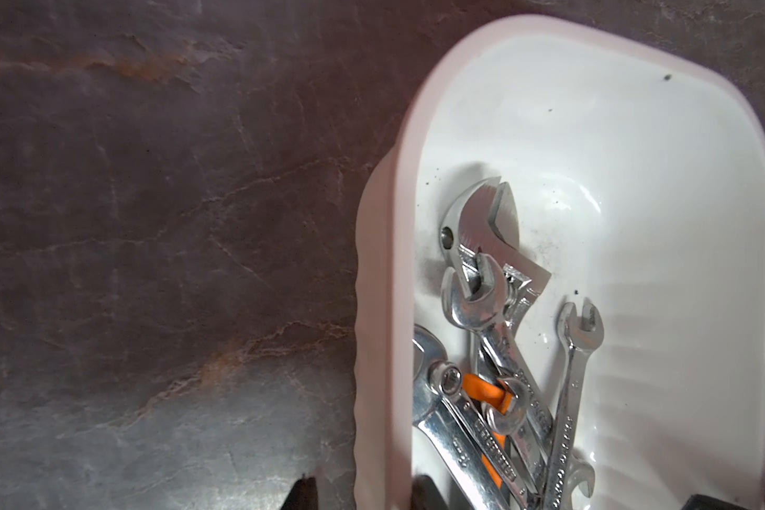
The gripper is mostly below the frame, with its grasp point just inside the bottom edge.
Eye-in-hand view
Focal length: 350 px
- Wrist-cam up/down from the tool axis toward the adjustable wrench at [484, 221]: Up.
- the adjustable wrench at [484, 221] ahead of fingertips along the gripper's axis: 8.7cm.
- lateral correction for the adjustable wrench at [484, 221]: 5.3cm to the right.
